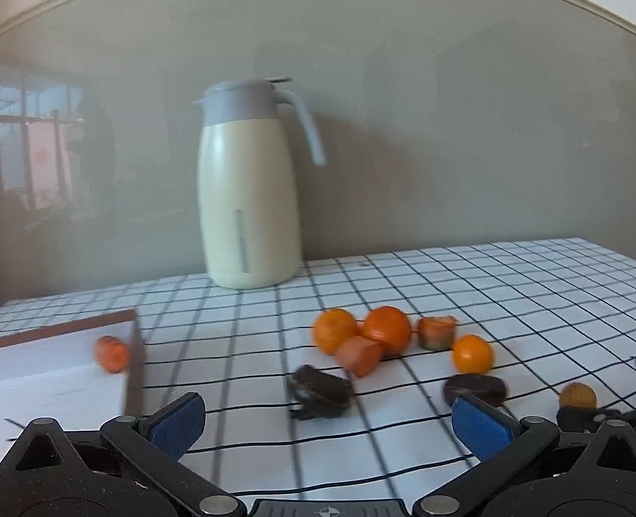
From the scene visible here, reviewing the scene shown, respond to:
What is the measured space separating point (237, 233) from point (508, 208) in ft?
1.635

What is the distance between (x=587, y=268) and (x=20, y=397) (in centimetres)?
73.5

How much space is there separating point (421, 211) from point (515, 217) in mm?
202

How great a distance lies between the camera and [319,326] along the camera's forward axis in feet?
0.995

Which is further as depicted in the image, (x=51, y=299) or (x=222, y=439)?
(x=51, y=299)

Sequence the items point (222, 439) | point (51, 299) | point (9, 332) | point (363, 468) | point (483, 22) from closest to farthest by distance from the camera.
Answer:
point (363, 468) → point (222, 439) → point (9, 332) → point (51, 299) → point (483, 22)

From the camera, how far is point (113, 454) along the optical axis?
7.5 cm

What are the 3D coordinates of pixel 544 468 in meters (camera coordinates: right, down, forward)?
(0.058, 0.051, 0.072)

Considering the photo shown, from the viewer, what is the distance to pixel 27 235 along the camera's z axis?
0.541 m

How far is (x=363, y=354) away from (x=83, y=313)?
15.81 inches

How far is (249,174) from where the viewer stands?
45.2 centimetres

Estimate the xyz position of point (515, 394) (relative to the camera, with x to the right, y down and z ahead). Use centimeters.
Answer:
(14.2, 9.4, 23.1)

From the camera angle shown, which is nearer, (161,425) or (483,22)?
(161,425)

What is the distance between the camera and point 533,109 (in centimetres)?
60.8

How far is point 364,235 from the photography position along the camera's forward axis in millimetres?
623

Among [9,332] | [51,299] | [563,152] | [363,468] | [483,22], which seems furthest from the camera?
[563,152]

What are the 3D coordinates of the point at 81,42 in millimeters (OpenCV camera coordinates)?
(-409, -394, 483)

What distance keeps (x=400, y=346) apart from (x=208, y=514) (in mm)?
252

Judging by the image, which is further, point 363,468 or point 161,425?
point 363,468

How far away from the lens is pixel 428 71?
57.4 cm

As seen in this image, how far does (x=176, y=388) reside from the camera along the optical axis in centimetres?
27.4

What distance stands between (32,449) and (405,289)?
42.1cm

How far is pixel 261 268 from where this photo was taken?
1.565 feet
